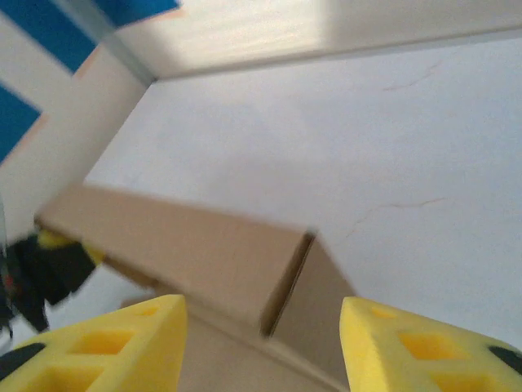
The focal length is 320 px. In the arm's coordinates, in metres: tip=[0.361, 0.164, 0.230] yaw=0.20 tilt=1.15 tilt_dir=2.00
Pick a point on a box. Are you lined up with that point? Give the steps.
Box: pixel (265, 282)
Spot straight below the gripper: (390, 384)
Offset right in the image: about -0.018 m
Offset up in the image: about 0.024 m
Image right, in the arm's axes = (cos(yaw), sin(yaw)) = (cos(0.20), sin(0.20)) = (0.980, 0.199)
Image up, in the arm's axes = (-sin(yaw), cos(yaw)) = (-0.199, 0.980)
Move = offset right * image right + offset up * image up = -0.018 * (0.980, 0.199) + 0.024 * (-0.199, 0.980) = (-0.022, 0.020) m
Goal = tip + move = (0.361, 0.164) + (-0.022, 0.020) = (0.339, 0.184) m
Distance to move = sqrt((-0.022)^2 + 0.020^2) = 0.030 m
Lined up (within 0.02 m)? 0.030 >= 0.02, so no
